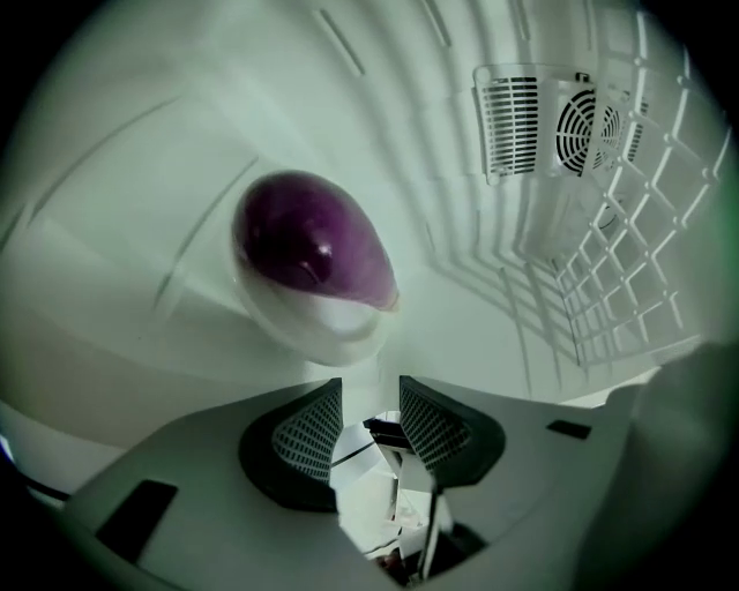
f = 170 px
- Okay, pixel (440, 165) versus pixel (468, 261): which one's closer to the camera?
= pixel (440, 165)
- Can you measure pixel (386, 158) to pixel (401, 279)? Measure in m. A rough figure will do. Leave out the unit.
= 0.18
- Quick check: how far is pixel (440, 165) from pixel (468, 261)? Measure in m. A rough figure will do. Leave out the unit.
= 0.16
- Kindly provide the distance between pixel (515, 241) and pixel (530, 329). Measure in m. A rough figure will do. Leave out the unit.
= 0.12
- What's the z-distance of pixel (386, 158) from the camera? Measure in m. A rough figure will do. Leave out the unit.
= 0.12
